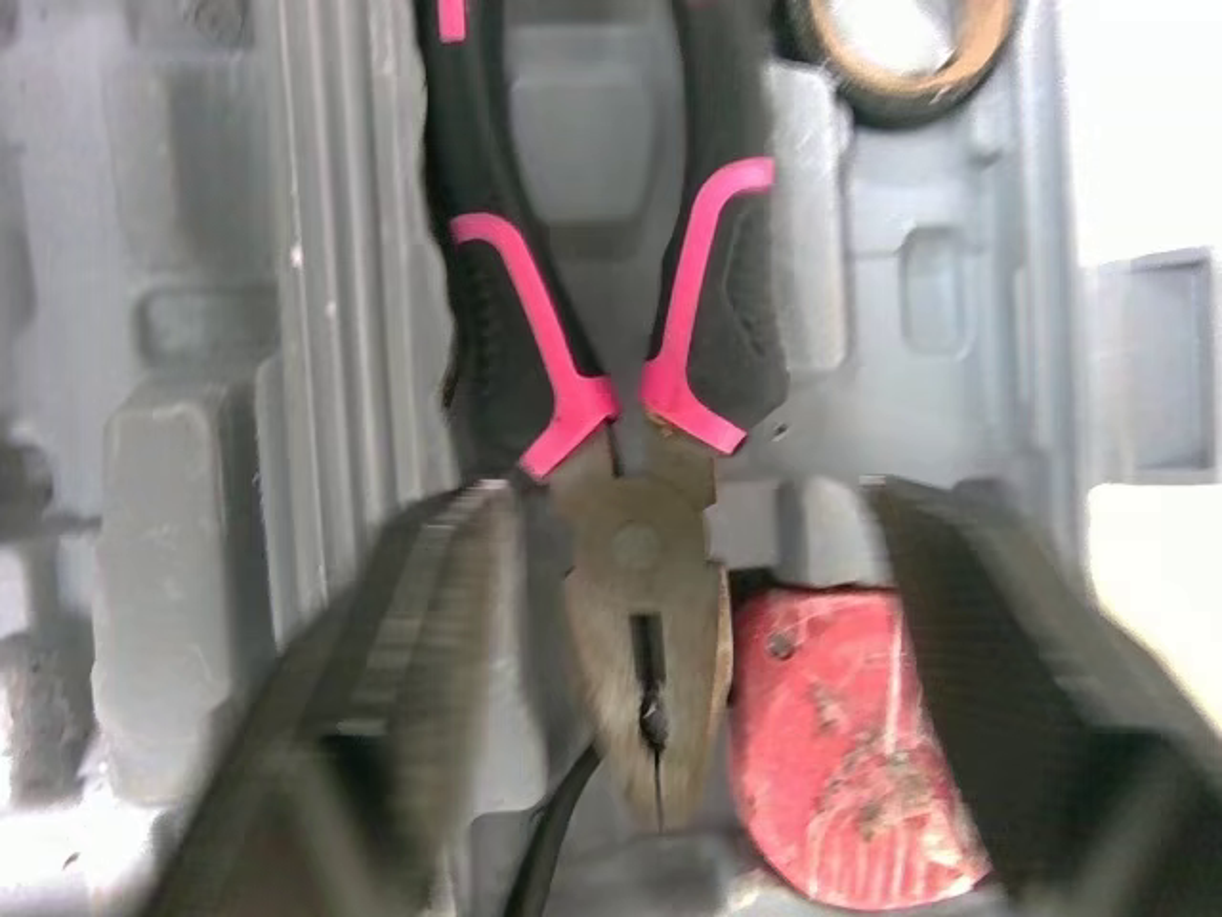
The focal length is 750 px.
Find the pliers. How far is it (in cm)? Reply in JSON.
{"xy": [531, 400], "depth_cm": 11.2}
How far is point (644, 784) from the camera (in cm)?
12.1
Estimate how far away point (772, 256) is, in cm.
12.1
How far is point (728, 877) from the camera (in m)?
0.129
